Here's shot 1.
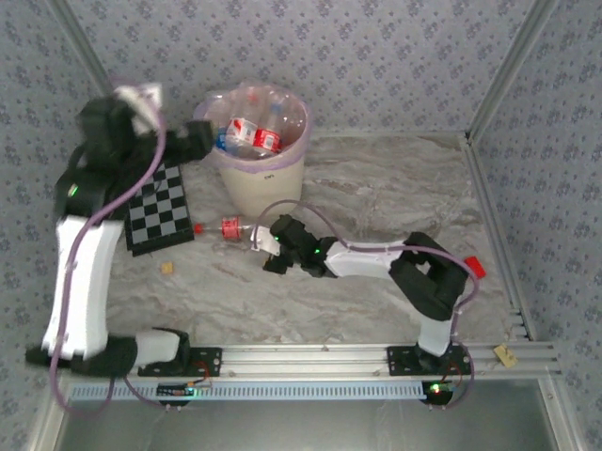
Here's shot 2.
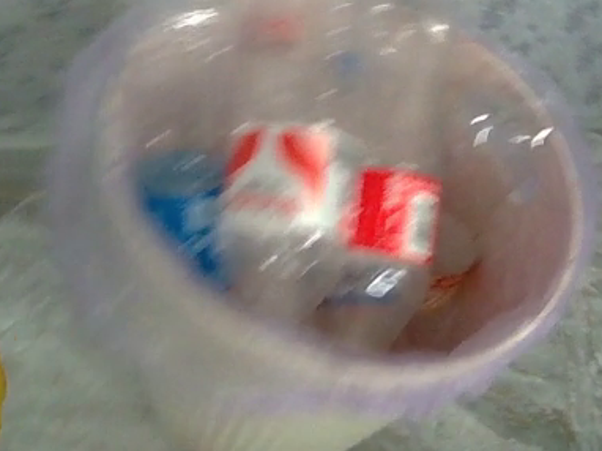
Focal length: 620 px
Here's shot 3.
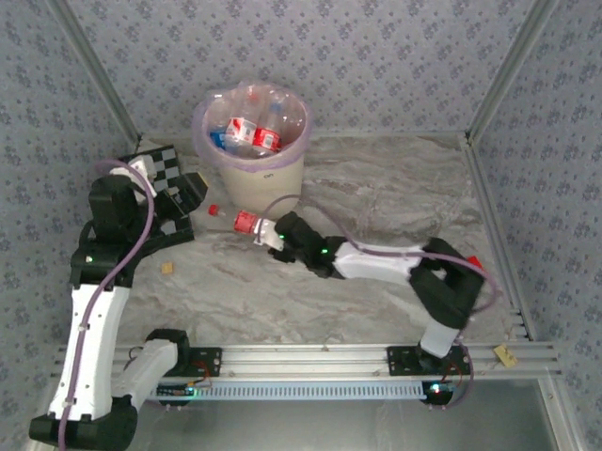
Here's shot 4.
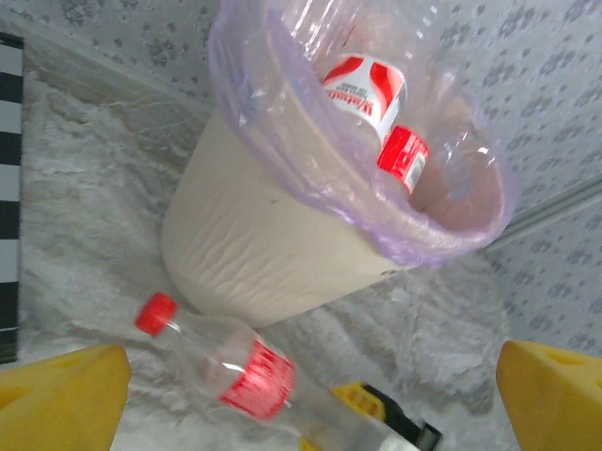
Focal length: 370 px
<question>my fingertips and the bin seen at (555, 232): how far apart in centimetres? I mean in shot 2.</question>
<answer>27.3 cm</answer>
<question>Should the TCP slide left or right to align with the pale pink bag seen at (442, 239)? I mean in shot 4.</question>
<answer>right</answer>
